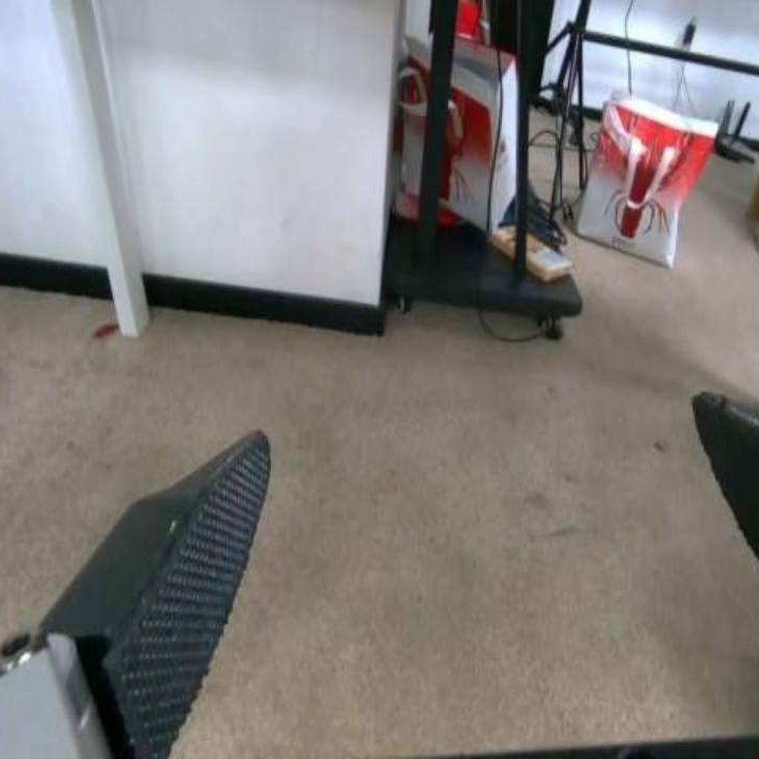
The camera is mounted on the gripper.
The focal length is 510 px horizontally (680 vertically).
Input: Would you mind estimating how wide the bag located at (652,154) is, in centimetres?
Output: 25.9 cm.
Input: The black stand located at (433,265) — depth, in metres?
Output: 1.059 m.
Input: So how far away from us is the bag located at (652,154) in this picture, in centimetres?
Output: 136.4 cm.
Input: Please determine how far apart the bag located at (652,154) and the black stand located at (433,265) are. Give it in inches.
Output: 28.1 in.
